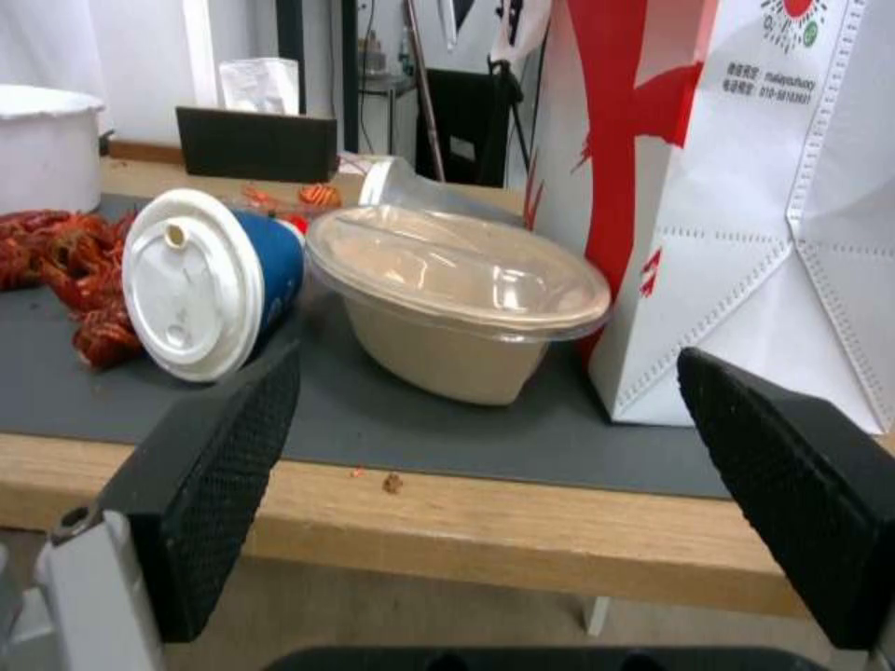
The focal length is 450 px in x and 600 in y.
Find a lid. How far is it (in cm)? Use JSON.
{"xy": [467, 273], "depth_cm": 26.7}
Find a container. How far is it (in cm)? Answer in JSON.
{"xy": [213, 271], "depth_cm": 26.5}
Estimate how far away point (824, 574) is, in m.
0.075
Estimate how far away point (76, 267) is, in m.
0.384
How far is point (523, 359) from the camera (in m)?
0.259
